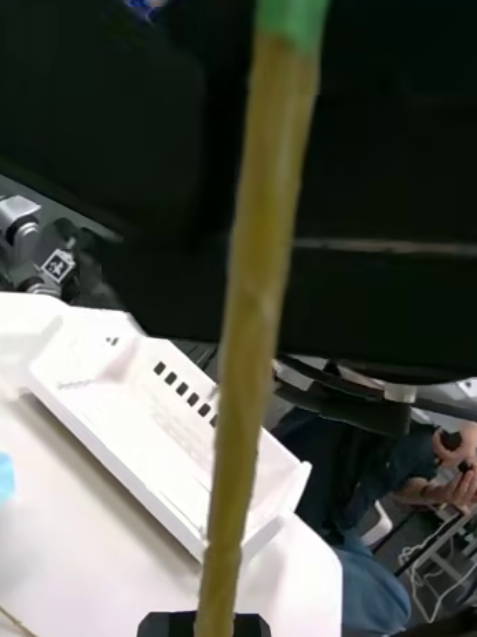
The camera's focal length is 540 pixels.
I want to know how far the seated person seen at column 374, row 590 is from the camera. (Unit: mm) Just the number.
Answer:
1248
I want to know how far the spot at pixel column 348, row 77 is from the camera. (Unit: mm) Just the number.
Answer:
73
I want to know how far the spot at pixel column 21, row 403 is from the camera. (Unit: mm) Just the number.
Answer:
631
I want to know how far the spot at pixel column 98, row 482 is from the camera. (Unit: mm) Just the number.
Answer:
606
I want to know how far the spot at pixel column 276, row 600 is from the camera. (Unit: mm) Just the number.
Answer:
661
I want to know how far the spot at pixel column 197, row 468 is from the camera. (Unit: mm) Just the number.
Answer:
800
